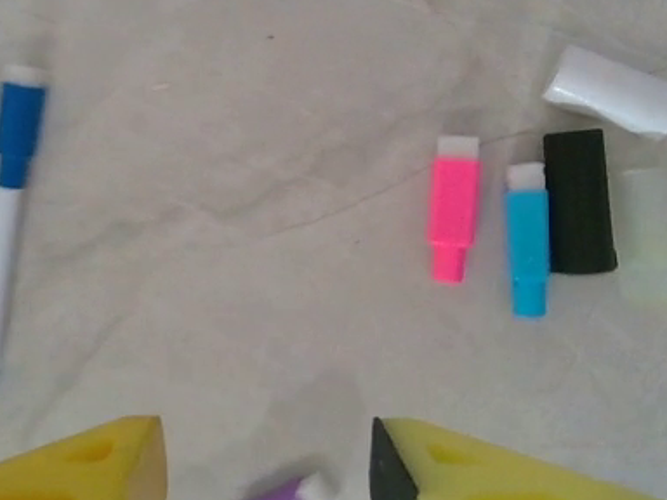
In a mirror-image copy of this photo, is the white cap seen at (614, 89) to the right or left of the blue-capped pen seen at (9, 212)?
left
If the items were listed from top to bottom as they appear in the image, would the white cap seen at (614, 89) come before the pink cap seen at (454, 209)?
yes
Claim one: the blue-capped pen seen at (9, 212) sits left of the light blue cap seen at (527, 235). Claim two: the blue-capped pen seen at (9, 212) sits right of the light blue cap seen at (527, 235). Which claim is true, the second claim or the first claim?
the first claim
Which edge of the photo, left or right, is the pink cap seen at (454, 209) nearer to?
right
